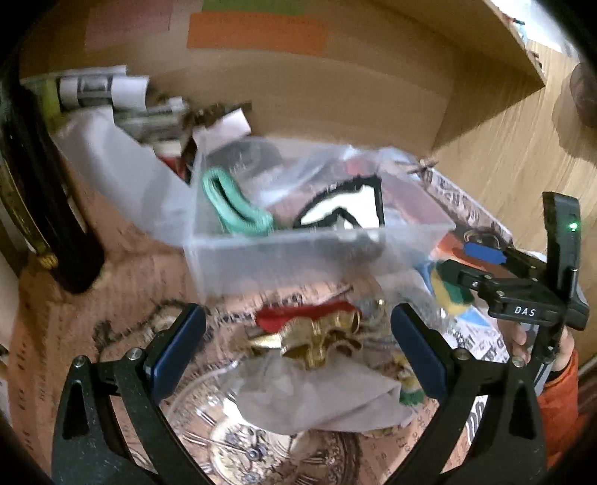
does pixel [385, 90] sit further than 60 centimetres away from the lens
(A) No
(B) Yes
A
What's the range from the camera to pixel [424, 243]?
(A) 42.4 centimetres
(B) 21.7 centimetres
B
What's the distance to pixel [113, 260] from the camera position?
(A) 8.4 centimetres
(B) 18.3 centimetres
B
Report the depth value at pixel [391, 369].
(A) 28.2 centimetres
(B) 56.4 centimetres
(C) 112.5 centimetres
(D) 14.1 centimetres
D
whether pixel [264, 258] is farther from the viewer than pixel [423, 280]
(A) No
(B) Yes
A
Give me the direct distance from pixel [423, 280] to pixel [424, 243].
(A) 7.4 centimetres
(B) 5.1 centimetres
B
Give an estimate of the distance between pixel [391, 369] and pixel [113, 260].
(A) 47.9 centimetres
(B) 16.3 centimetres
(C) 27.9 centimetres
C
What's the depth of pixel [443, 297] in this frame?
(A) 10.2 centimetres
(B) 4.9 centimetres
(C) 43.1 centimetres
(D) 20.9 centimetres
D
